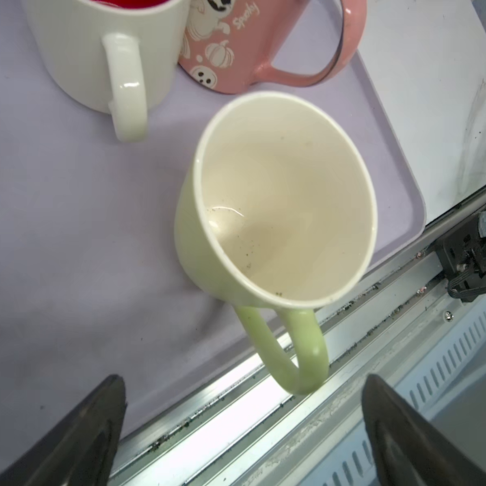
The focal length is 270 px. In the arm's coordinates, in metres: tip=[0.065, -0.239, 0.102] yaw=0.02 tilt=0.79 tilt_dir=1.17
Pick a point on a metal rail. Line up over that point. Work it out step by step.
Metal rail: at (238, 421)
Spot straight below the gripper: (186, 355)
Error right in the image ≈ 0.037 m
Error up in the image ≈ -0.042 m
Image right, in the arm's axes = (cos(yaw), sin(yaw)) = (cos(0.02), sin(0.02)) = (1.000, 0.020)
Image up, in the arm's axes = (-sin(yaw), cos(yaw)) = (-0.020, 1.000)
Move = error right × image right + error up × image up = 0.037 × (1.000, 0.020) + (-0.042) × (-0.020, 1.000) = (0.038, -0.041) m
New position = tip + move = (0.065, -0.239) + (0.038, -0.041) = (0.103, -0.280) m
Length of the move = √(0.038² + (-0.041)²) = 0.056 m
Already lined up (within 0.02 m)? 0.056 ≥ 0.02, so no
